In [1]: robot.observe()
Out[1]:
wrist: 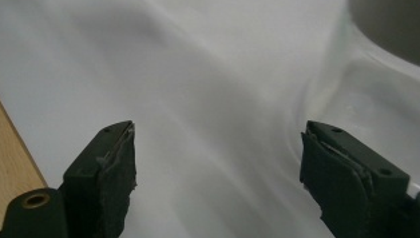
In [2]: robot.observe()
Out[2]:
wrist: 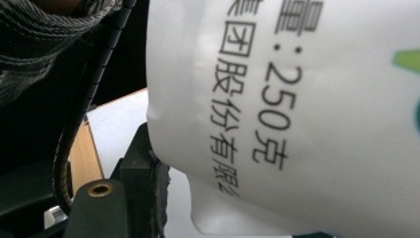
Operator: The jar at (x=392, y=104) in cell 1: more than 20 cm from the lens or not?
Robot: no
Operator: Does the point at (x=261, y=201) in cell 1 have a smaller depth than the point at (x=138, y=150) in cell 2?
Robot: no
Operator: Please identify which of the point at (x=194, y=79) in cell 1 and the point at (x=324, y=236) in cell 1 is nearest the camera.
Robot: point at (x=324, y=236) in cell 1
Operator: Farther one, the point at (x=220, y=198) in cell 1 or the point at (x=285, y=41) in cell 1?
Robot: point at (x=285, y=41) in cell 1
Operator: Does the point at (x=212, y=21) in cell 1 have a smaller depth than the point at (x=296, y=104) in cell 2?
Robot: no
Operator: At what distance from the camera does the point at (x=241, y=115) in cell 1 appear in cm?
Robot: 14.8
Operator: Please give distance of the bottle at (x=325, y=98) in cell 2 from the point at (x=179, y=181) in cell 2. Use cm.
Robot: 21.7
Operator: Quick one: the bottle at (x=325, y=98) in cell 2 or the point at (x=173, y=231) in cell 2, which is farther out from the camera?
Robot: point at (x=173, y=231) in cell 2
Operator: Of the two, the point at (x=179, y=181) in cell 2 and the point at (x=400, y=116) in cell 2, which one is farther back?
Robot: point at (x=179, y=181) in cell 2
